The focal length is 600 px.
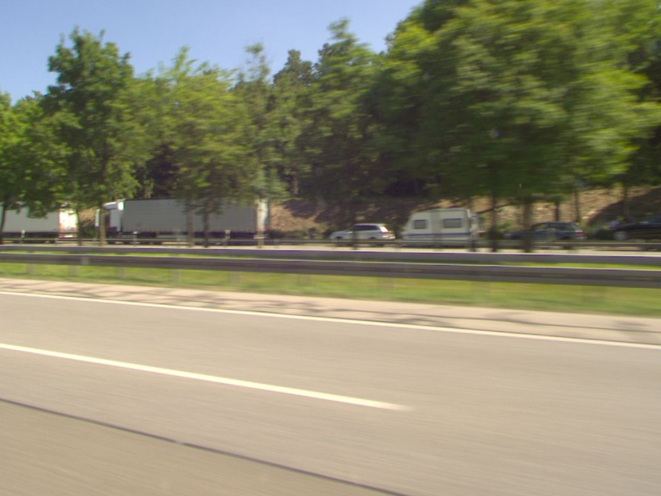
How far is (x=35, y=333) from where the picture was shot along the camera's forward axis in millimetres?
8118

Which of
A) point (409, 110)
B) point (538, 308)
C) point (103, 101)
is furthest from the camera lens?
point (103, 101)

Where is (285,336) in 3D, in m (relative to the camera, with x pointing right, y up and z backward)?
(-0.62, -1.16, -8.17)

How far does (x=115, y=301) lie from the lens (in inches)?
467

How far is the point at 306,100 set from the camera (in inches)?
1073

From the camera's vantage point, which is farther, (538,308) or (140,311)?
(538,308)

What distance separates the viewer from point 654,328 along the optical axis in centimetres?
941

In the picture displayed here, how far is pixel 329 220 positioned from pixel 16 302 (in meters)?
48.9

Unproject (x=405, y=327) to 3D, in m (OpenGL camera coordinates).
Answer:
(1.10, -1.14, -9.21)

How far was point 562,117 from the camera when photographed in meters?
18.5

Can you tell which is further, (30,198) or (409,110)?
(30,198)

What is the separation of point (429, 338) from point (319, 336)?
1.47 meters

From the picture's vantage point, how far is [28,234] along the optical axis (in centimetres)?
5610

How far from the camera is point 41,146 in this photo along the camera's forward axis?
30033 millimetres

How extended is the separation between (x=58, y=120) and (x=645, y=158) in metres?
40.2

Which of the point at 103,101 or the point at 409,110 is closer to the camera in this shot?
the point at 409,110

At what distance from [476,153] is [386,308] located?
10.3 m

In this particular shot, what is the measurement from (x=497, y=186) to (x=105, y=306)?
46.2 feet

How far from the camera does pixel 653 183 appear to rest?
5446 cm

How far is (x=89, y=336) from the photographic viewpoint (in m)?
8.08

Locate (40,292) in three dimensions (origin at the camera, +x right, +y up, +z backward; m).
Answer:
(-6.70, -1.00, -13.30)

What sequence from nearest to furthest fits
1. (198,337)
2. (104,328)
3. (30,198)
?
1. (198,337)
2. (104,328)
3. (30,198)

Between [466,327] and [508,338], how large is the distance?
109cm
